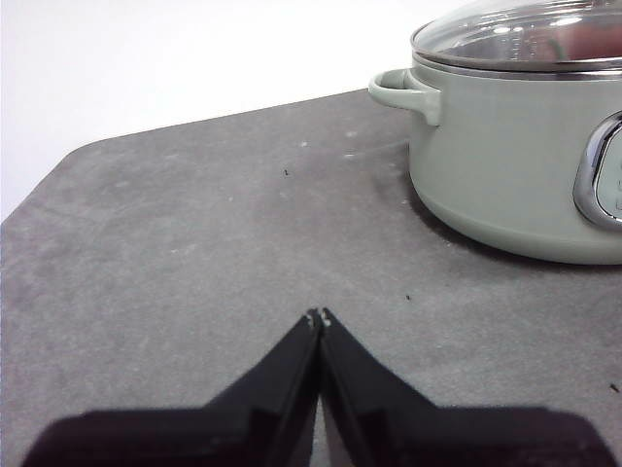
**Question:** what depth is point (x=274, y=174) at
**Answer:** Its depth is about 53.2 cm.

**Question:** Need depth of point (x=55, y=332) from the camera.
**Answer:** Maybe 34.6 cm.

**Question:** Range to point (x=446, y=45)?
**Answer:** I'd say 38.6 cm.

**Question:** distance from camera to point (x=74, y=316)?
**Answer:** Point (x=74, y=316) sits about 36.0 cm away.

